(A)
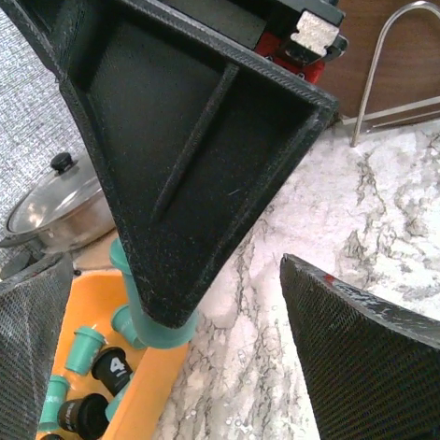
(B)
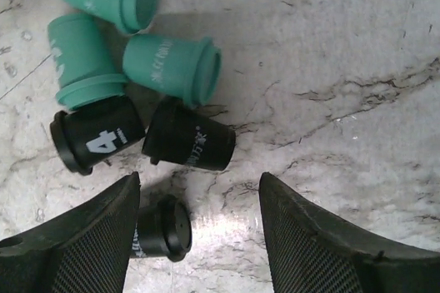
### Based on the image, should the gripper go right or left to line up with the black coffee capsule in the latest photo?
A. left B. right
A.

